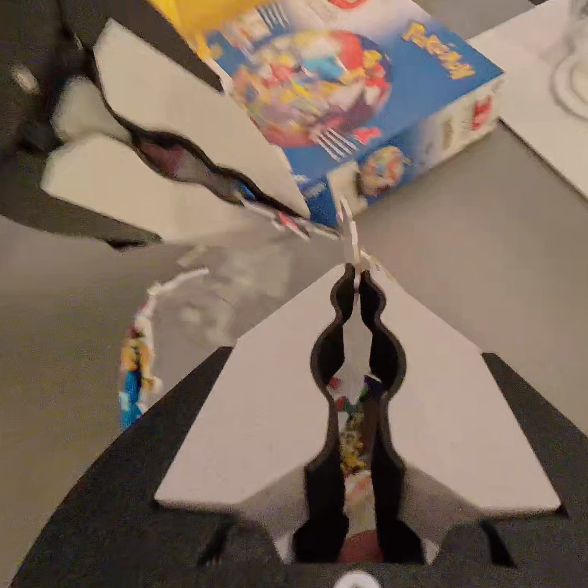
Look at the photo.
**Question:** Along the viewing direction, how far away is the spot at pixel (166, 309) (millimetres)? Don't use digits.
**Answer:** one hundred fifty-six millimetres

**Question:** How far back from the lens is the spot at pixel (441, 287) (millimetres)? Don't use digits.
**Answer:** two hundred sixty-five millimetres

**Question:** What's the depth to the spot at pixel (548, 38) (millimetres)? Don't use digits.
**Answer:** three hundred thirty-eight millimetres

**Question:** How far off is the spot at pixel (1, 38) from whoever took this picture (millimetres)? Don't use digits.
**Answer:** one hundred fifty-six millimetres

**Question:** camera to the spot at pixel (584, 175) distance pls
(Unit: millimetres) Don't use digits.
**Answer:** two hundred seventy-one millimetres

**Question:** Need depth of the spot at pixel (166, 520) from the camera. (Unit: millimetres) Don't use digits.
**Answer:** sixty-four millimetres

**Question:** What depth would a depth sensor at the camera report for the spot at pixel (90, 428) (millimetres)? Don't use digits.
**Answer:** two hundred eighty-nine millimetres

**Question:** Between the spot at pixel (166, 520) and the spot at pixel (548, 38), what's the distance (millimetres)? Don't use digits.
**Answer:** four hundred thirty-nine millimetres

